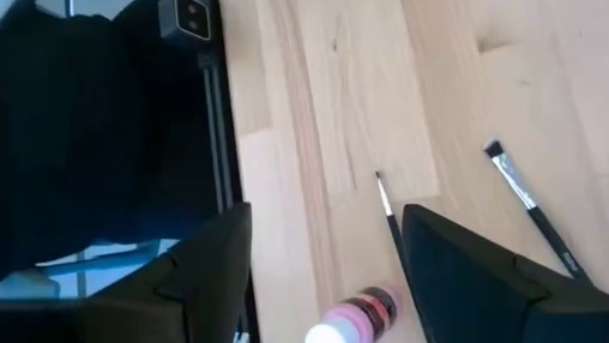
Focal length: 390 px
Aiming the tool tip at the pink paint bottle without moving forward requires 15 mm right and 121 mm down.
The along-axis distance from the fingertips to the pink paint bottle works out to 73 mm.
